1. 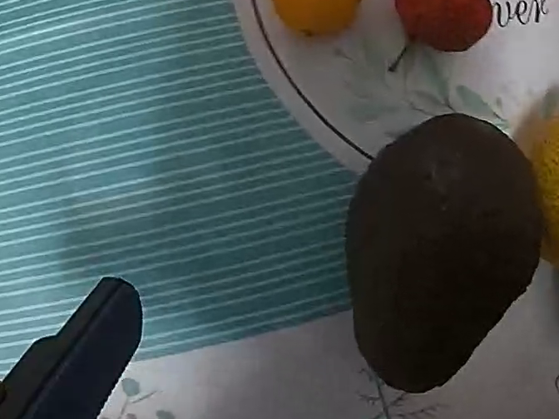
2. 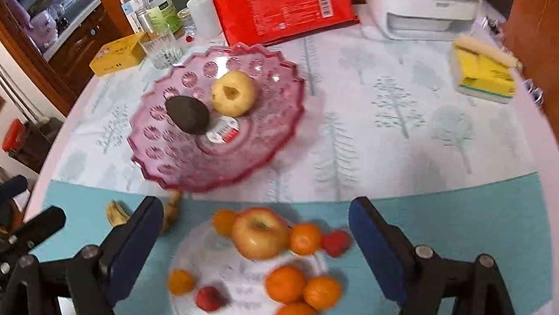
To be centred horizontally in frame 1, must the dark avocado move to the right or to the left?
left
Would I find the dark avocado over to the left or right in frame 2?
left
